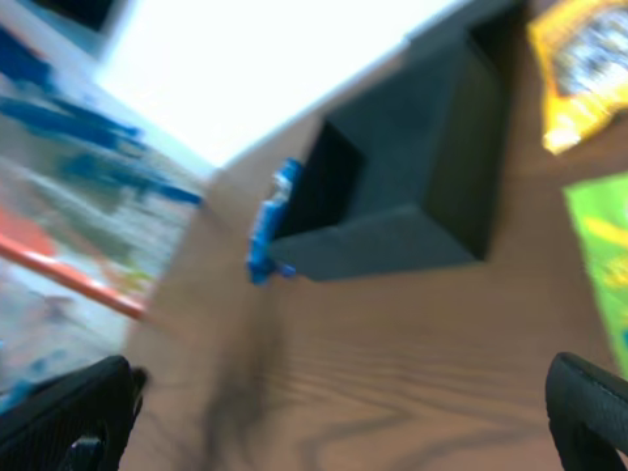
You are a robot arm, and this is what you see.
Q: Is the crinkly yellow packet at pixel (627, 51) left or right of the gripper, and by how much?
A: right by 19.4 cm
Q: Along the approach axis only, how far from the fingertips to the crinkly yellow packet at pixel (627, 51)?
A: 23.5 cm
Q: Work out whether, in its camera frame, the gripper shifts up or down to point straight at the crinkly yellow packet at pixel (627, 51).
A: up
